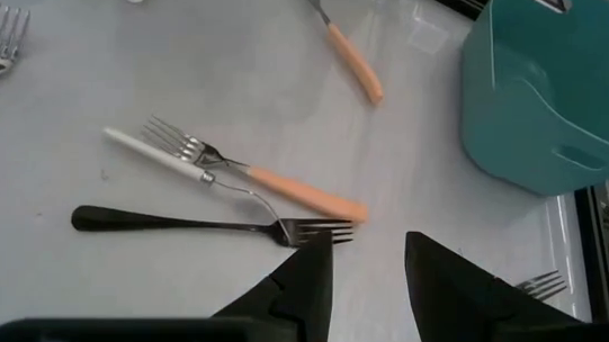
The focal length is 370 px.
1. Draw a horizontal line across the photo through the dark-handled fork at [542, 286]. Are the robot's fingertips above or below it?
Above
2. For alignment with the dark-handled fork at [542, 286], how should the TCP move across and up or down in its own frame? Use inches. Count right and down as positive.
[+8.2, +7.1]
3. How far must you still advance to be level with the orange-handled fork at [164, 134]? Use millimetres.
208
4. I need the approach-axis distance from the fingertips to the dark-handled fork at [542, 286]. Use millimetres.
228
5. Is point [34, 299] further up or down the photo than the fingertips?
Down
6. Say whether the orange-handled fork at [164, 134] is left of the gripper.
Yes
